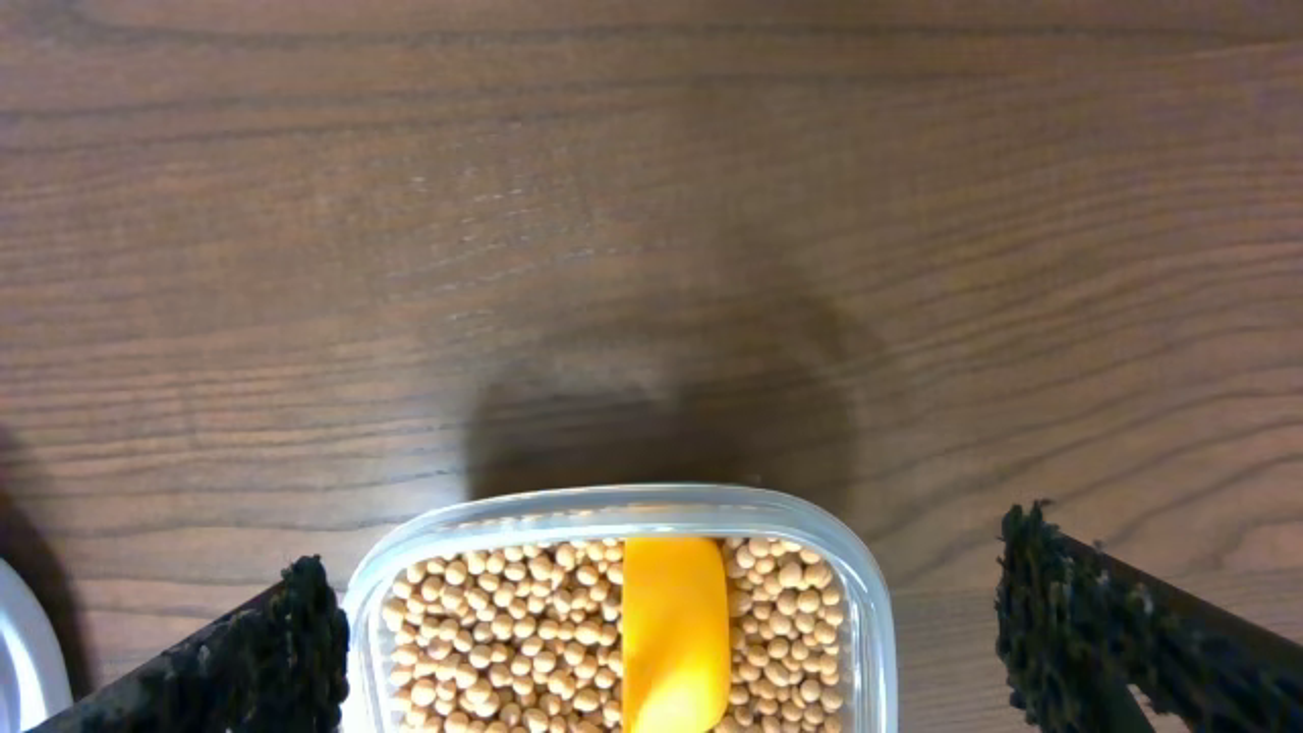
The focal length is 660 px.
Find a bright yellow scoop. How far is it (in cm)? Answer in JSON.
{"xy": [676, 591], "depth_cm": 18.8}
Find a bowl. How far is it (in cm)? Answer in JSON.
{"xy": [703, 510], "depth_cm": 18.3}
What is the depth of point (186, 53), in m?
0.233
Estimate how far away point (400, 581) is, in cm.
19.6
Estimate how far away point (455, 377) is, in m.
0.250
